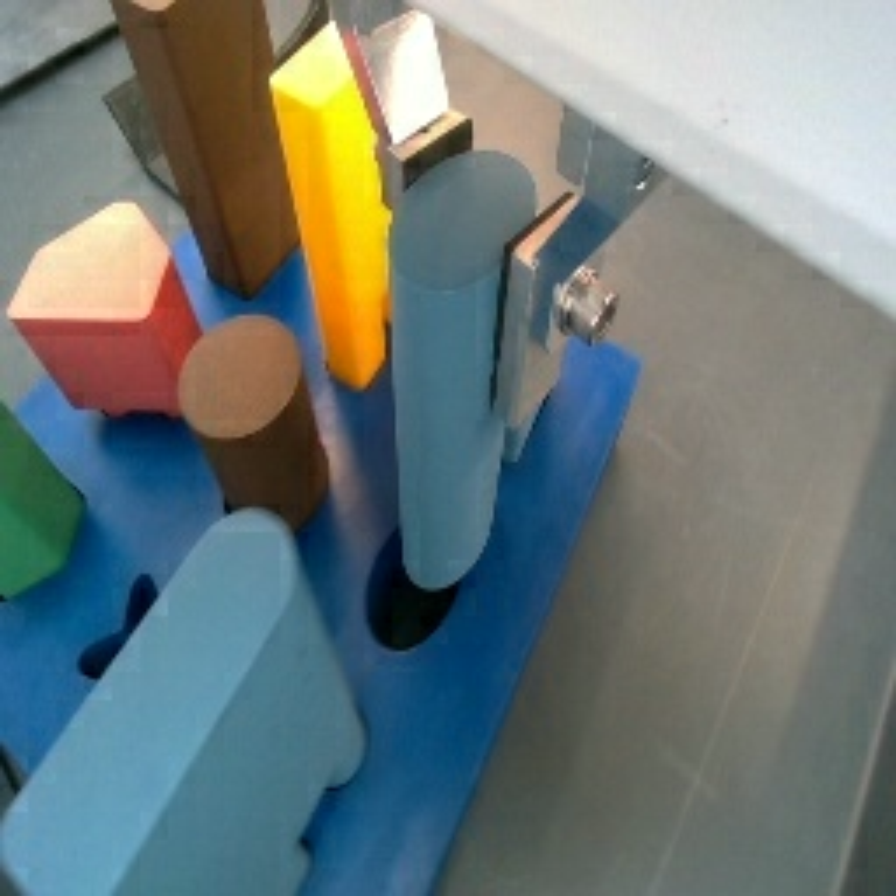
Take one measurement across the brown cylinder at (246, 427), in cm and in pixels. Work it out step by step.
Physical size: about 3.5 cm
Endpoints: (200, 439), (309, 412)
Size in the image = sqrt((309 - 200)^2 + (439 - 412)^2) = 112 px
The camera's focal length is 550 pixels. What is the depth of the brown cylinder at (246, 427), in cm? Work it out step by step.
Depth = focal length * physical size / size in the image = 550 * 3.5 / 112 = 17.2 cm
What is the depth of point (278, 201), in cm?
25.9
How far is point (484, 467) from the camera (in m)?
0.156
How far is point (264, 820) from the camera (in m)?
0.120
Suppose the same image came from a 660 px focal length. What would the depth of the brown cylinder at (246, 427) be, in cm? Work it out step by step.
Depth = focal length * physical size / size in the image = 660 * 3.5 / 112 = 20.6 cm
